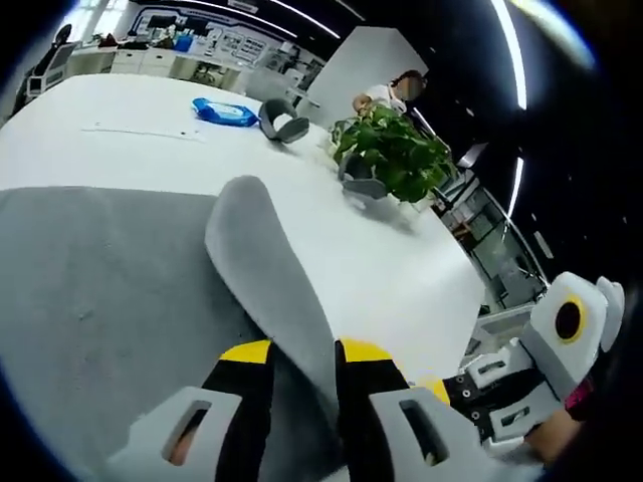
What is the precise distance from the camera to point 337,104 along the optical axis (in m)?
2.682

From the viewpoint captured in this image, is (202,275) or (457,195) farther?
(457,195)

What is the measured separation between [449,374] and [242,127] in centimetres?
74.5

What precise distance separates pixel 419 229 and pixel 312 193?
1.780 feet

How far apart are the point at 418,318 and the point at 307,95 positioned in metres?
3.328

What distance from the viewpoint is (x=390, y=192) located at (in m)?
0.537

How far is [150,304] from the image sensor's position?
0.442 feet

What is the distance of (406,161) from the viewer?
505mm

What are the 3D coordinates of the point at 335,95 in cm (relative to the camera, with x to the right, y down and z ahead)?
(33.8, -229.8, 271.2)

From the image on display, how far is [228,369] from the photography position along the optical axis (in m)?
0.072

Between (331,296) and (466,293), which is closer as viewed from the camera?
(331,296)

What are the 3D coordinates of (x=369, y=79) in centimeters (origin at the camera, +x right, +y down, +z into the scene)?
(83.0, -243.4, 238.0)

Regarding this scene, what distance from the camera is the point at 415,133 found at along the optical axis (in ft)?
1.618

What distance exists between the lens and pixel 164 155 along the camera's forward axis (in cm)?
25.3

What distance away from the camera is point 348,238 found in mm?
389

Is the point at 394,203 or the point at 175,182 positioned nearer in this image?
the point at 175,182

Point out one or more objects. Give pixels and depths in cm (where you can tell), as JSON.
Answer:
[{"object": "blue packet", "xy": [226, 110], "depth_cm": 44.5}, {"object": "potted plant", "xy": [397, 151], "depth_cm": 51.0}, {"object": "grey towel", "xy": [100, 301]}, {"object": "person", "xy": [387, 95], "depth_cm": 110.4}, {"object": "white table", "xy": [402, 271], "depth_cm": 43.2}]

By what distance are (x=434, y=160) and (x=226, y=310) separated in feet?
2.131
